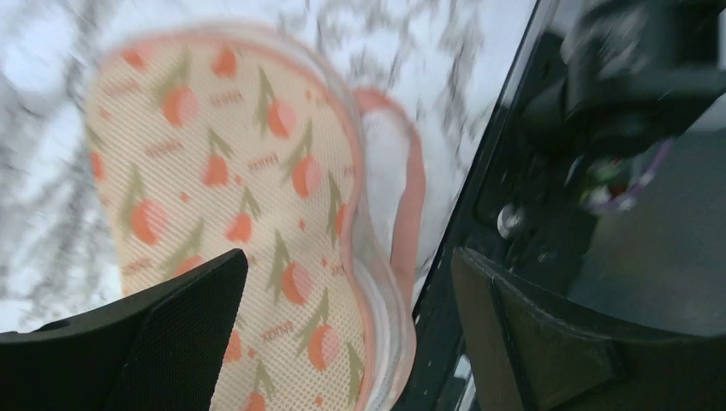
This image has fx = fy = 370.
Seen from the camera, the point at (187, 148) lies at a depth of 9.9 inches.
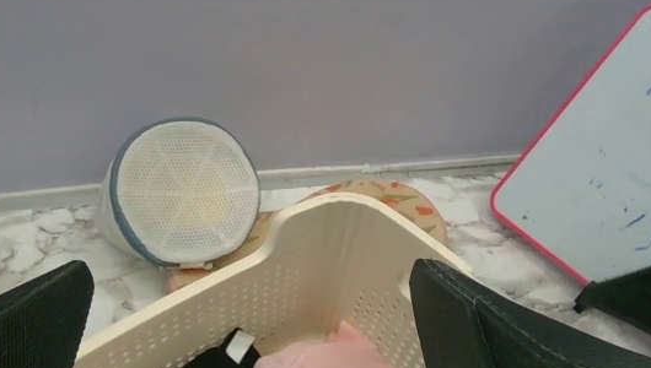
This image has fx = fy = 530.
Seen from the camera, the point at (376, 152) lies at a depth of 29.7 inches.
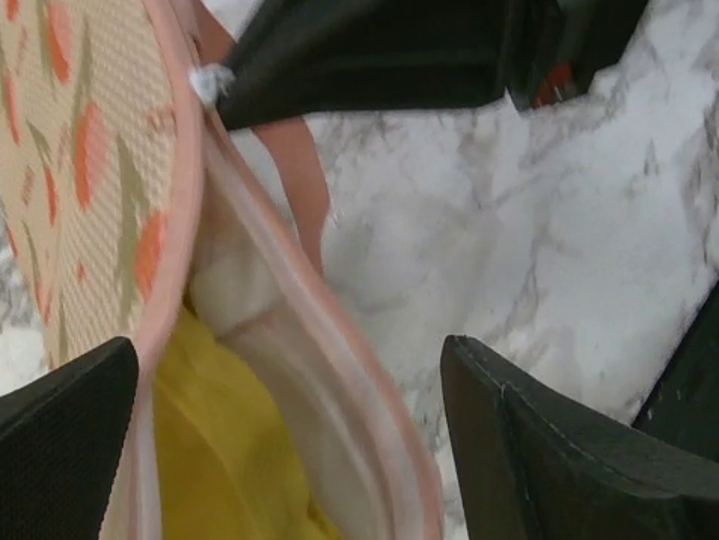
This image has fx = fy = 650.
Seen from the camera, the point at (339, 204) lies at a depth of 13.1 inches.
